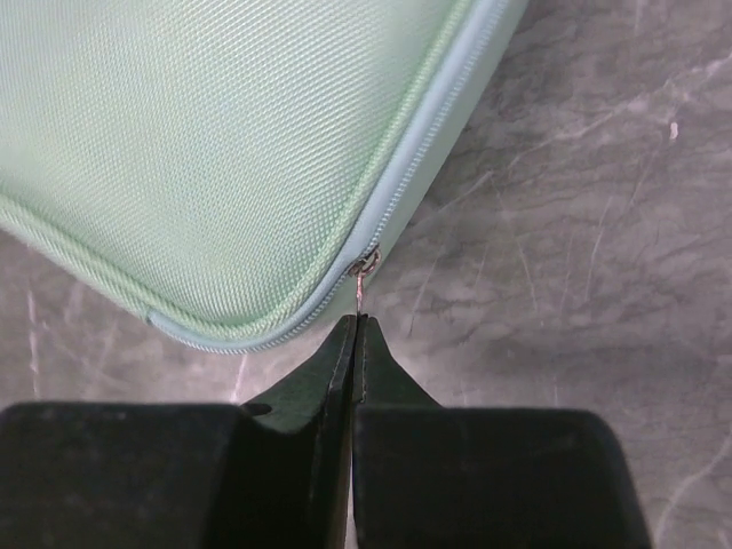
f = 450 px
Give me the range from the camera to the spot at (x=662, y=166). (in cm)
20
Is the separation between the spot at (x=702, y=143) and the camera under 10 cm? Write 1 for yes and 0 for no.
0
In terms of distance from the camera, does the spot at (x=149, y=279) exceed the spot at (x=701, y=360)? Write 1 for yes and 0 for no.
0
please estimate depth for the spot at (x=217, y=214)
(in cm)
16
